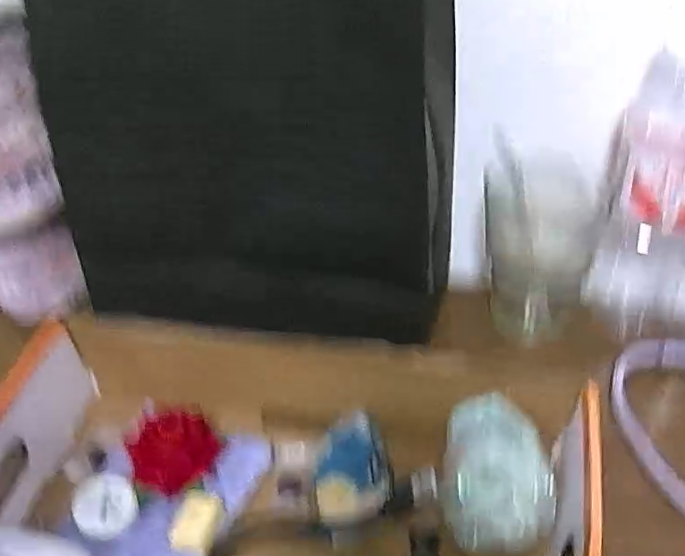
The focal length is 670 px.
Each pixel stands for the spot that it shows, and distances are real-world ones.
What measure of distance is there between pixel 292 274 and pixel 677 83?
0.902ft

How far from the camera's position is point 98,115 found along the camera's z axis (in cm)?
39.3

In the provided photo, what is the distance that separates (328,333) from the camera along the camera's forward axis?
17.53 inches

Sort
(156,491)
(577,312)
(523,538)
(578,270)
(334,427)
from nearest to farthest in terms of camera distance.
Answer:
(523,538) → (156,491) → (334,427) → (578,270) → (577,312)

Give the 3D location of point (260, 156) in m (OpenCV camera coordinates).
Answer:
(-0.047, -0.072, 0.384)

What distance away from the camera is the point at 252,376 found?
1.285 ft

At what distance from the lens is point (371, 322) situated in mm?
427

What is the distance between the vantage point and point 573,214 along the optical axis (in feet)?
1.46

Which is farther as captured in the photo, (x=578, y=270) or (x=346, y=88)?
(x=578, y=270)

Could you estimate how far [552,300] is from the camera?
44.5cm

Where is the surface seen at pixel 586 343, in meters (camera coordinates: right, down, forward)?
(0.175, 0.042, 0.458)

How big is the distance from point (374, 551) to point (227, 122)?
0.25 m

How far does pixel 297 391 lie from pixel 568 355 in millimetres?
197

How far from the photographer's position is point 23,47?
40.9 centimetres

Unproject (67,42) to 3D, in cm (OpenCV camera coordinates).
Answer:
(-16.3, -15.3, 36.7)

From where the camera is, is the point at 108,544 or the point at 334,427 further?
the point at 334,427

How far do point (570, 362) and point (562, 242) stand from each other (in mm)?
84

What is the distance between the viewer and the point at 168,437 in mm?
364

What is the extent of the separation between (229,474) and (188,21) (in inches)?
10.32

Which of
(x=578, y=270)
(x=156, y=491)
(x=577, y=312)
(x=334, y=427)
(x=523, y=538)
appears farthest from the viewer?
(x=577, y=312)

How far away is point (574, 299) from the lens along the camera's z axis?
0.45 m

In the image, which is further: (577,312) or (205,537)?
(577,312)

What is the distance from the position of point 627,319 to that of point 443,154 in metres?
0.20
